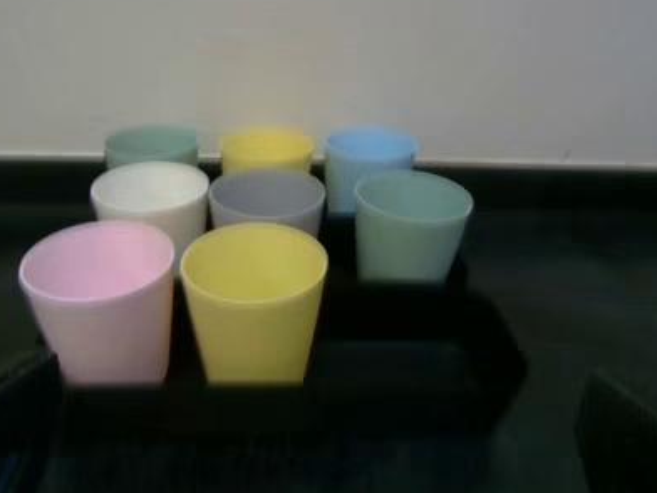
Q1. Quick check: width of the pink cup at pixel x=96, y=272 (m)?
A1. Around 0.064 metres.

Q2. Looking at the picture, what's the actual width of the yellow cup at pixel x=253, y=265 (m)?
A2. Around 0.062 metres.

Q3. Say the depth of the pink cup at pixel x=96, y=272. (in m)
A3. Around 0.292 metres.

Q4. What's the camera depth reading for the white cup at pixel x=153, y=192 (m)?
A4. Around 0.375 metres.

Q5. Does the pale green cup at pixel x=391, y=223 have a width larger than 0.03 metres?
A5. Yes.

